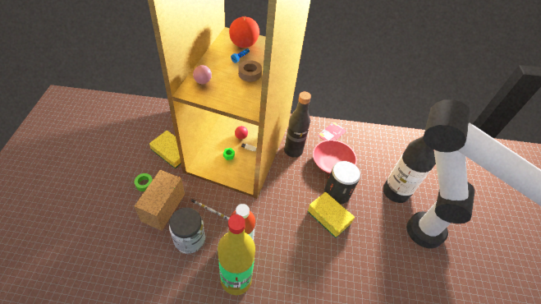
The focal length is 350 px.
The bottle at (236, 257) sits twenty-six inches from the camera.
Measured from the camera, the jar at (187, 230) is thirty-two inches away.
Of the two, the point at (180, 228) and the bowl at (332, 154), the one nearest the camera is the point at (180, 228).
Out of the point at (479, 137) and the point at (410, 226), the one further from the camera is the point at (410, 226).
